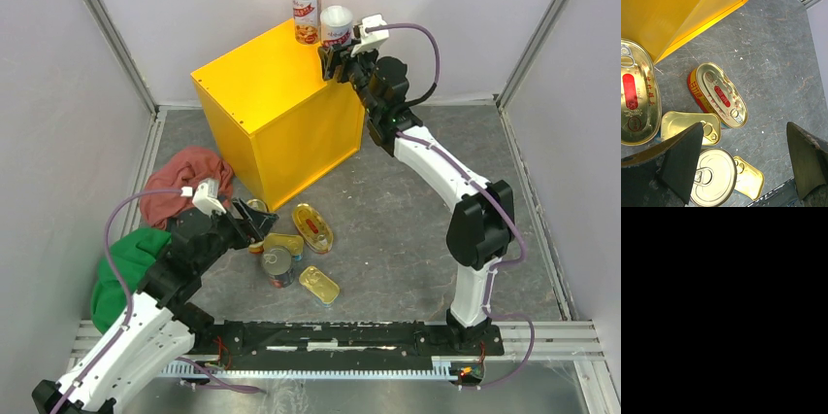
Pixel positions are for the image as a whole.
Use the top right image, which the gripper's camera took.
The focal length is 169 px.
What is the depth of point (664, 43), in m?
0.218
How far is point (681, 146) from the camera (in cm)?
9.8
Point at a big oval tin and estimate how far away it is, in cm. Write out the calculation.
Position in the image: (632, 104)
Edges: (633, 42), (633, 145)
Size in the image = 145 - 42 = 103 px
True size ≈ 14.3 cm
Distance from the camera = focal length · true size / size in the image = 169 · 14.3 / 103 = 23.5 cm
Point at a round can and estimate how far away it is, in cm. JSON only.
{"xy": [714, 176], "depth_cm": 21.9}
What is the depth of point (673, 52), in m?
0.321
